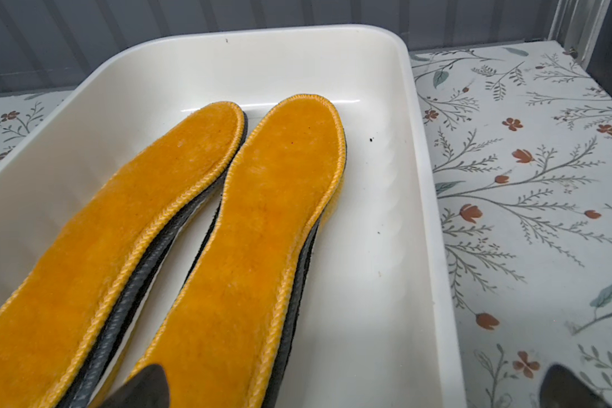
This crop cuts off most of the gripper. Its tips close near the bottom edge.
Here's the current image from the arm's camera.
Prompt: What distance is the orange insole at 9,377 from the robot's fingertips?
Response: Approximately 17.4 cm.

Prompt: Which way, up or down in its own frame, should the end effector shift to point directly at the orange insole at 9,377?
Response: Down.

